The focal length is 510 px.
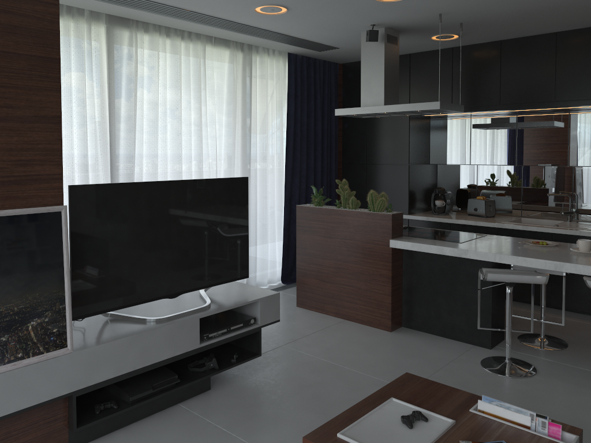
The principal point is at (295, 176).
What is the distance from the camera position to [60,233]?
241 centimetres

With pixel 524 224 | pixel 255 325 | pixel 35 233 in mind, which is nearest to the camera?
pixel 35 233

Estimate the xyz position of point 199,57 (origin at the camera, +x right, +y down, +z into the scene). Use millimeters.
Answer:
(-891, -1107, 4753)

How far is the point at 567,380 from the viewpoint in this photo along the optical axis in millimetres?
3257

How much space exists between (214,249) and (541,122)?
146 inches

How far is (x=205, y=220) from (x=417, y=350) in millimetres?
1849

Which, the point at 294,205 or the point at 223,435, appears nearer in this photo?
the point at 223,435

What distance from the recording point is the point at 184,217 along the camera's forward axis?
3126mm

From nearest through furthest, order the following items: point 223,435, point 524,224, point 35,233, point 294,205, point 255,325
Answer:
point 35,233
point 223,435
point 255,325
point 524,224
point 294,205

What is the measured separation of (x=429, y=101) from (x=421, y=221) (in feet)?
4.29

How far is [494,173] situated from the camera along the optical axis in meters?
5.72

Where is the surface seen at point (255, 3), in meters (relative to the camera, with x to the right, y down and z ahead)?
(-0.29, -1.27, 3.75)

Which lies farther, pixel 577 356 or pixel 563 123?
pixel 563 123

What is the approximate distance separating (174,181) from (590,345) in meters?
3.31

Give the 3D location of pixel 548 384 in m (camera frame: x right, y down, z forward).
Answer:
(1.59, 1.31, 3.20)

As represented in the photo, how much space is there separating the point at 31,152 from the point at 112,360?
1.10 meters

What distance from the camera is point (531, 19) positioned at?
4.21 meters

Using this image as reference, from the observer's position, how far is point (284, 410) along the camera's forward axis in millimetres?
2879

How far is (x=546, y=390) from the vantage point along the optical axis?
3.12m

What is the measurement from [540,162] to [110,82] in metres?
4.19

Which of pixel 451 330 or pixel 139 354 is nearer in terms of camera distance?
pixel 139 354

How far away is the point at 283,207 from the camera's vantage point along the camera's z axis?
5651 mm

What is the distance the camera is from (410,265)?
4192 mm
